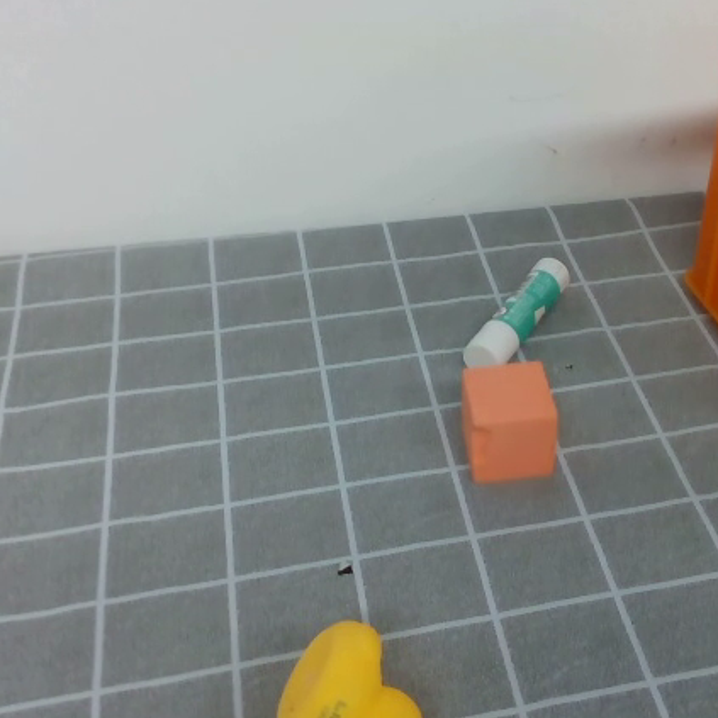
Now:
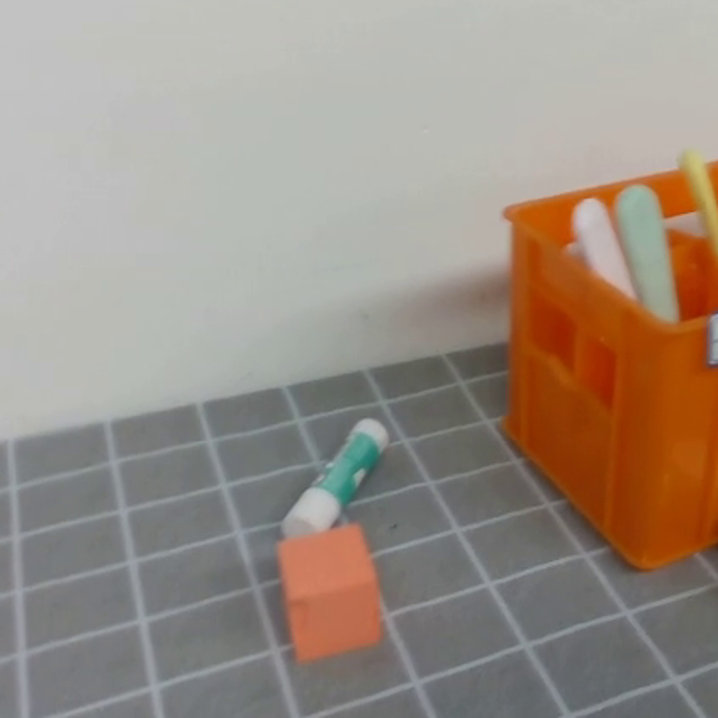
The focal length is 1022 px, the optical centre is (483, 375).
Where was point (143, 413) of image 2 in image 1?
[332, 227]
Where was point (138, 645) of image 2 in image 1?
[328, 446]
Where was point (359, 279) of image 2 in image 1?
[554, 112]
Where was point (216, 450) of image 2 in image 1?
[400, 272]
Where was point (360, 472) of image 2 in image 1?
[541, 310]
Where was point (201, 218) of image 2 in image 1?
[408, 34]
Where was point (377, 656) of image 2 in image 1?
[549, 487]
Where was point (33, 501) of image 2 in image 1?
[231, 300]
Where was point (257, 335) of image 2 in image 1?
[447, 161]
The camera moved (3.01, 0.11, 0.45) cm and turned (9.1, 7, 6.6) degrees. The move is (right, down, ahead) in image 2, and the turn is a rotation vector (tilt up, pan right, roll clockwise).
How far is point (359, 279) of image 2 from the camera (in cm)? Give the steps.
In image 1: (554, 112)
Lens distortion: small
With the camera's turn undone = (554, 112) rotated by (-9.1, -7, -6.6) degrees = (408, 280)
Shift in x = 408 - 359 = 49 px
Pixels from centre = 408 - 483 = -75 px
Depth = (focal length × move right - pixels from centre × move ahead) / shift = (1022 × 3.01 - (-75) × 0.45) / 49 = (3076.22 - (-33.75)) / 49 = 3109.97 / 49 = 63.5 cm
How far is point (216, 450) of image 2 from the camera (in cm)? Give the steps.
In image 1: (400, 272)
Lens distortion: small
With the camera's turn undone = (400, 272) rotated by (-9.1, -7, -6.6) degrees = (271, 452)
Shift in x = 271 - 216 = 55 px
Pixels from centre = 271 - 483 = -212 px
Depth = (focal length × move right - pixels from centre × move ahead) / shift = (1022 × 3.01 - (-212) × 0.45) / 55 = (3076.22 - (-95.4)) / 55 = 3171.62 / 55 = 57.7 cm
